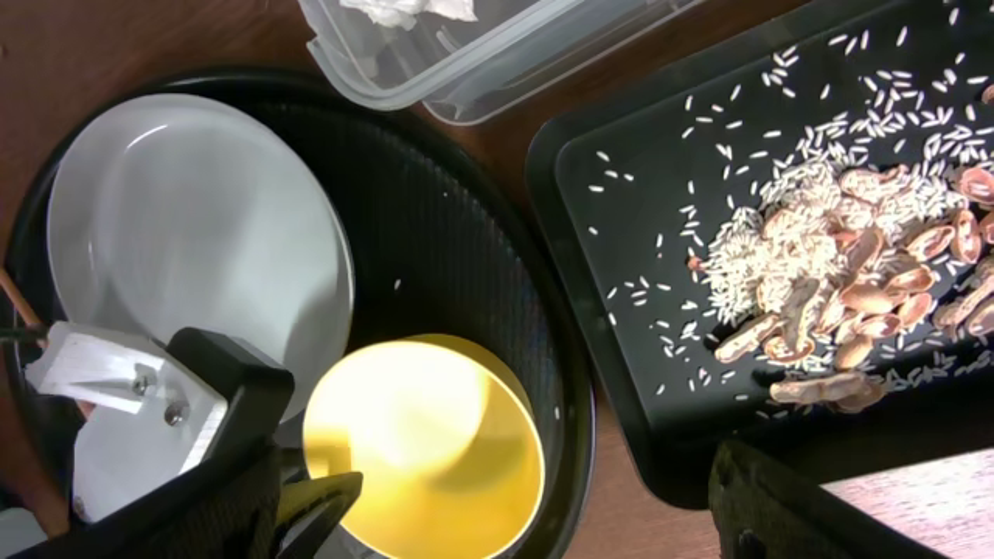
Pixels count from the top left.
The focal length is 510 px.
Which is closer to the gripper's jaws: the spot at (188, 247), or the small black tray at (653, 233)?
The small black tray.
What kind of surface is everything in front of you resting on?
Everything is resting on a brown surface that looks like a wooden tabletop.
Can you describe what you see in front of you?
I see a round black tray holding a white dish and a yellow cup, next to a black rectangular tray with peanut shells and scattered white grains that look like rice. A clear plastic container with something white inside sits at the top of the view. Parts of my gripper are visible along the bottom and left.
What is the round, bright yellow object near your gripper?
It is a yellow cup, with its open top facing you.
